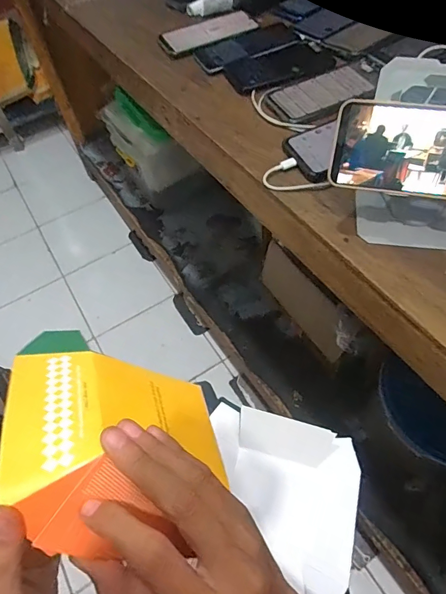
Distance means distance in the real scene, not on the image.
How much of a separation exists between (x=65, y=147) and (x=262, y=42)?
56.54 inches

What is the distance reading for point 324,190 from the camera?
469 mm

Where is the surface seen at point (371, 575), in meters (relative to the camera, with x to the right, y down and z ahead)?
(0.339, 0.637, 0.907)

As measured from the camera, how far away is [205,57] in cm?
64.8

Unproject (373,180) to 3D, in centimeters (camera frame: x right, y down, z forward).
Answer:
(14.8, -11.5, 39.2)

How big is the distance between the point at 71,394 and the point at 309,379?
2.752 ft

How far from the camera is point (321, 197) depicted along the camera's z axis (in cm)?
46.5

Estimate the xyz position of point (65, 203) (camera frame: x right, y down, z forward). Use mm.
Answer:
(-657, -392, 1659)

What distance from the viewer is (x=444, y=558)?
777mm

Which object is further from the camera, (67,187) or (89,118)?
(67,187)

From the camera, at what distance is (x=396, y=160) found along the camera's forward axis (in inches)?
15.06

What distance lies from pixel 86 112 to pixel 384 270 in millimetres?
1465

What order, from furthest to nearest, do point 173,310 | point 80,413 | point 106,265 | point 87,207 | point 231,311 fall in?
point 87,207 > point 106,265 > point 173,310 > point 231,311 > point 80,413

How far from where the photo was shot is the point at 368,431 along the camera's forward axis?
3.001ft

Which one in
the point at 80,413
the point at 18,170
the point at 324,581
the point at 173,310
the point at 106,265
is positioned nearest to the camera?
the point at 80,413

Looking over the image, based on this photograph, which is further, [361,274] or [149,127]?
[149,127]

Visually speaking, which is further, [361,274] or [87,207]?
[87,207]

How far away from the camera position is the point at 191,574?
0.17 metres

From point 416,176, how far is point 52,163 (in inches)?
70.26

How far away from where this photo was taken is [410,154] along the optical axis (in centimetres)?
37.8

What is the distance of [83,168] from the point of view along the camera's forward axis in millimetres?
1759

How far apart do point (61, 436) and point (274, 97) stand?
1.781ft

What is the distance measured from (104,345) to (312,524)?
98.7 cm
